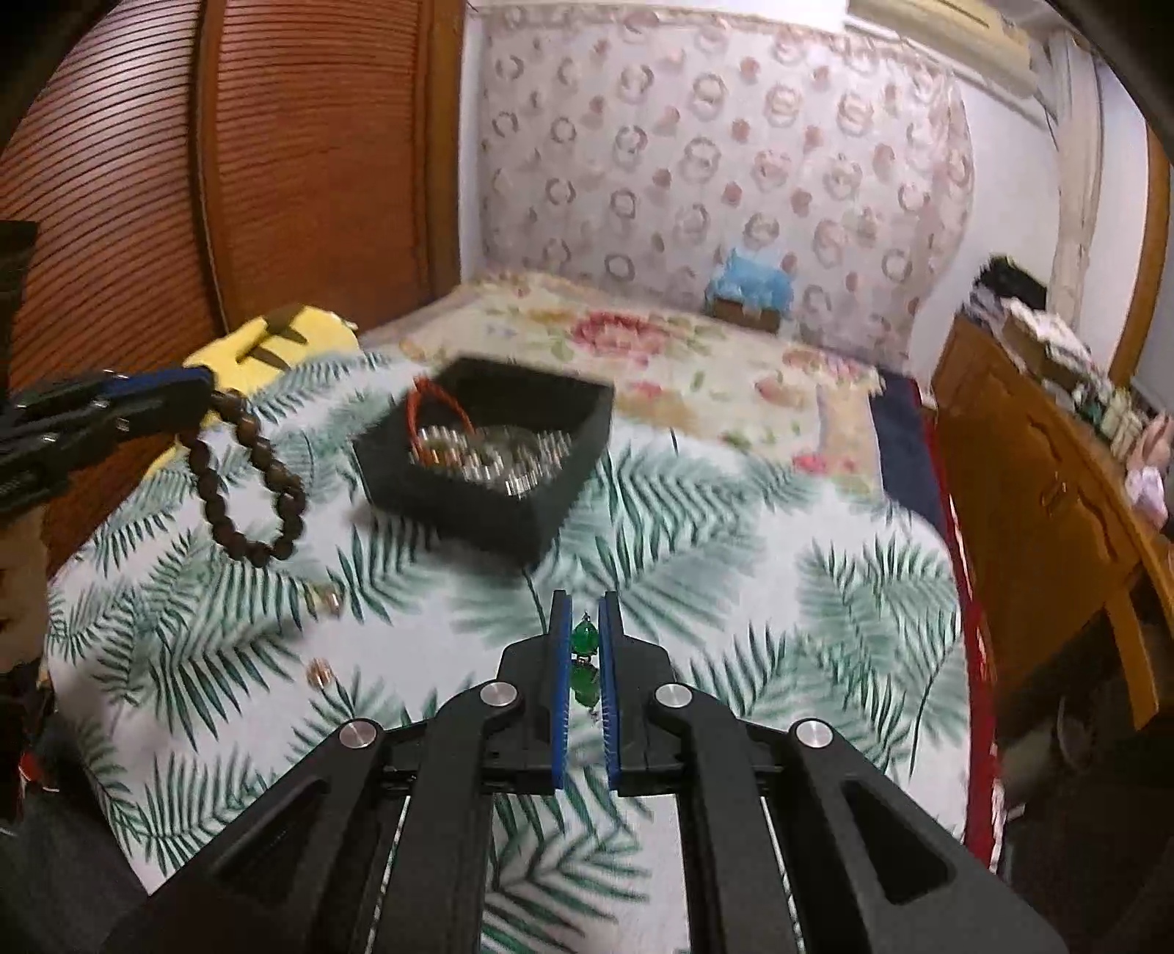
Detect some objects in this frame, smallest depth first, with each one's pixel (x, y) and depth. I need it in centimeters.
- silver jewelry: [509, 459]; 30.0 cm
- black box: [491, 392]; 34.1 cm
- yellow bag: [245, 360]; 58.2 cm
- blue plastic bag: [742, 279]; 174.3 cm

